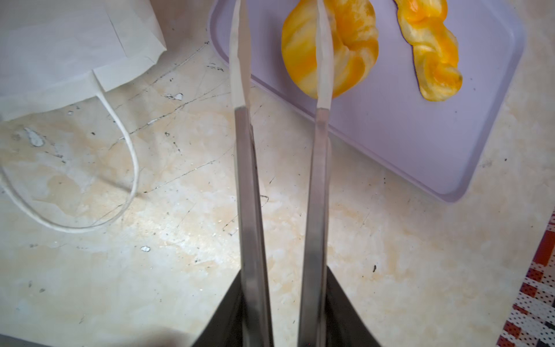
(1) Seen in this image, does the gripper lie left or right of the lilac tray seen at (421, 135)?
Solution: left
(2) Along the image's horizontal axis, which side of the twisted stick seen at (432, 51) do the jaws fall on?
Solution: left
(3) Relative to the photo, should the lilac tray seen at (421, 135) be pushed down or up so it arrives at the twisted stick seen at (432, 51)?
Solution: up
(4) After the gripper moves 100 mm in its pointing direction, are the fingertips short of the point level with the twisted stick seen at (432, 51)? (Y/N)
Solution: Y.
